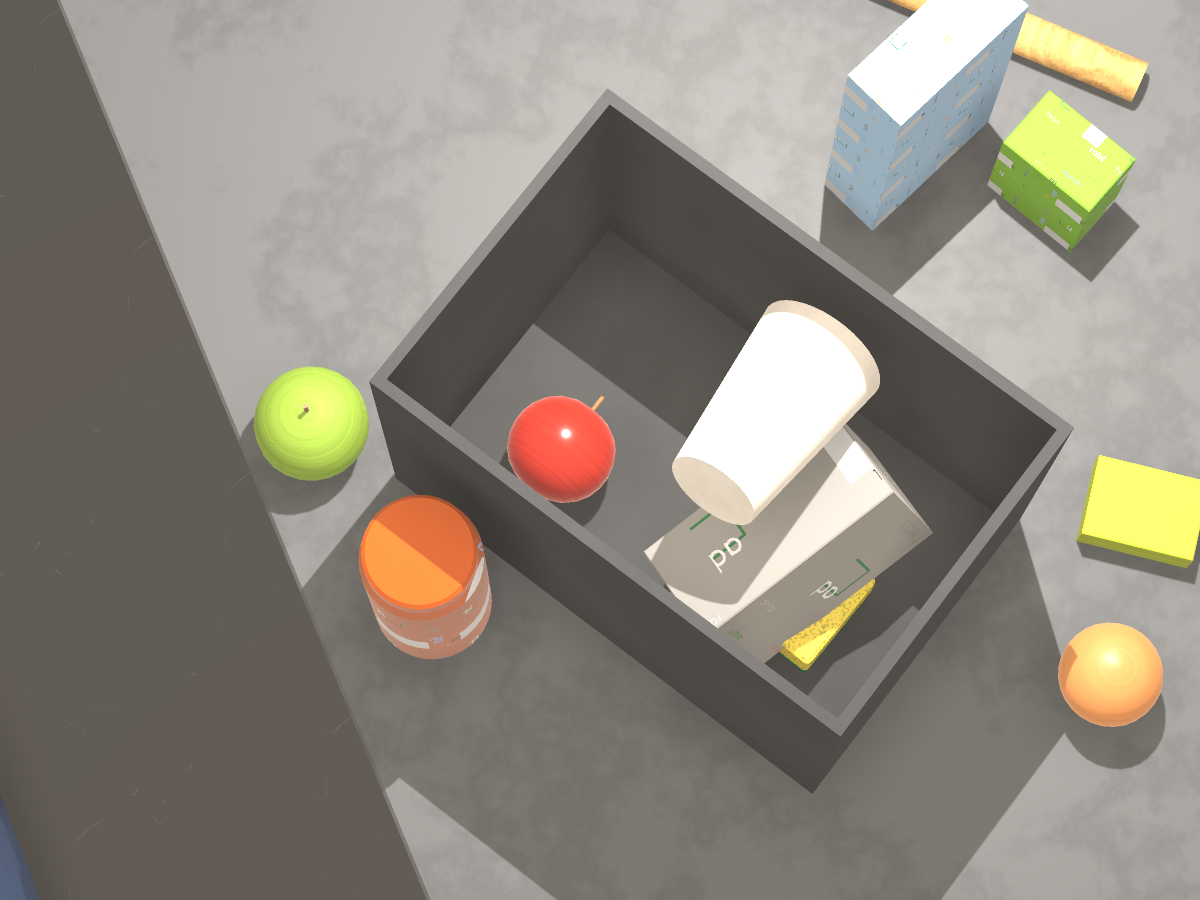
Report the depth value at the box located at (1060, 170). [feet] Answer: Estimated at 6.0 ft.
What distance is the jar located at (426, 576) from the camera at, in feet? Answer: That's 5.6 ft.
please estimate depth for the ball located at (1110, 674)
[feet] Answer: The ball located at (1110, 674) sits about 5.8 ft away.
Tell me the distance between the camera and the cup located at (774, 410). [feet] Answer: About 5.5 ft from the camera.
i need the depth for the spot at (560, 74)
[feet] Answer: The camera is 6.3 ft from the spot at (560, 74).
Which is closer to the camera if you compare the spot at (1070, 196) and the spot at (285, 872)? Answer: That would be the spot at (1070, 196).
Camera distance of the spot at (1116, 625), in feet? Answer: The spot at (1116, 625) sits about 5.9 ft away.
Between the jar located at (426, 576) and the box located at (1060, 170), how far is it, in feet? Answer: ~1.4 ft
